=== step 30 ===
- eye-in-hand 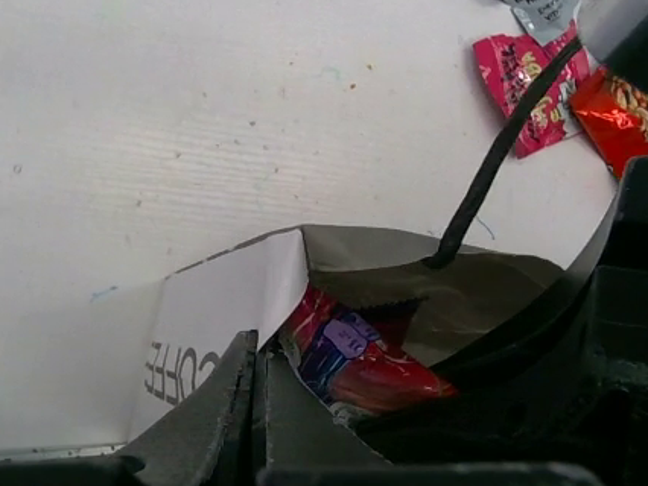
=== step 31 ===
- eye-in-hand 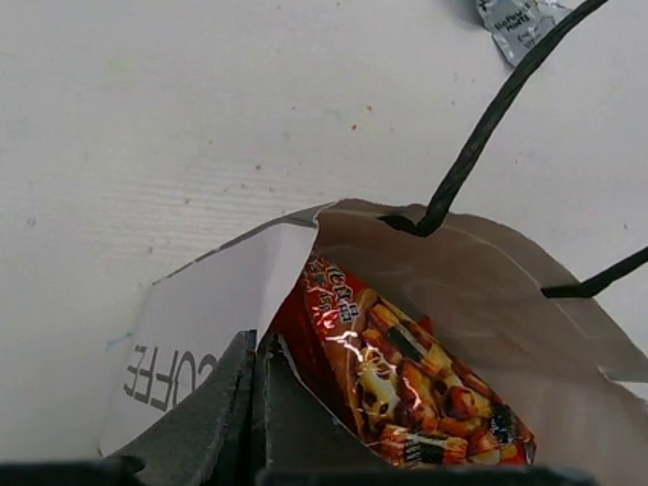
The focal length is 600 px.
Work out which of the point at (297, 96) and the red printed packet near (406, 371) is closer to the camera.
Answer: Looking at the point at (297, 96) and the red printed packet near (406, 371), what sits nearer the lens is the red printed packet near (406, 371).
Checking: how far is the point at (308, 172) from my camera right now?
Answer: The depth at the point at (308, 172) is 38.2 cm.
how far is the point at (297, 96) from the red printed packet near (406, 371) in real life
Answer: Taking depth into account, the red printed packet near (406, 371) and the point at (297, 96) are 27.1 cm apart.
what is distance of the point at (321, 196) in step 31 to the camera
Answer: The point at (321, 196) in step 31 is at a depth of 38.4 cm.
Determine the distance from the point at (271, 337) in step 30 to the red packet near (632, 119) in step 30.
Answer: The estimated distance from the red packet near (632, 119) in step 30 to the point at (271, 337) in step 30 is 39.9 cm.
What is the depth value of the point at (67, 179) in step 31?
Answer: The image puts the point at (67, 179) in step 31 at a depth of 32.3 cm.
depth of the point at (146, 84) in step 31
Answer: Measured from the camera, the point at (146, 84) in step 31 is 34.8 cm away.
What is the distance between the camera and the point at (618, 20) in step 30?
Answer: Along the camera's viewing axis, the point at (618, 20) in step 30 is 6.2 cm out.
